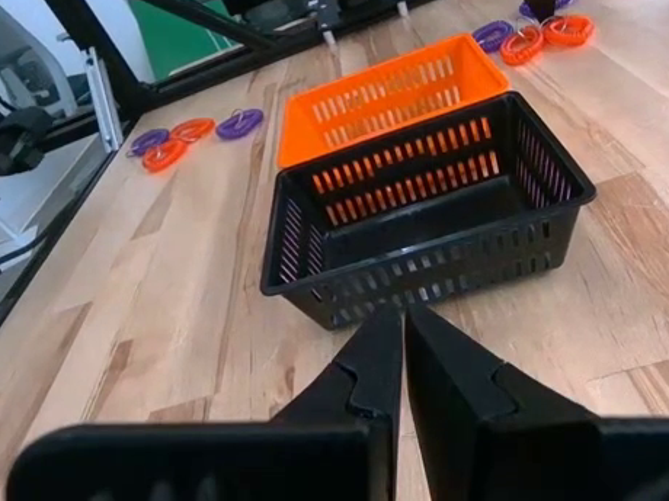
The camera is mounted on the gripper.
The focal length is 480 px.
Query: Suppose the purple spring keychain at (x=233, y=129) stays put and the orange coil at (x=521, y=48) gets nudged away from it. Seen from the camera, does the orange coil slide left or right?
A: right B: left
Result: A
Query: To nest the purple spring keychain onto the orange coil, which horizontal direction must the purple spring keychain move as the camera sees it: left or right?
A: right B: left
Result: A
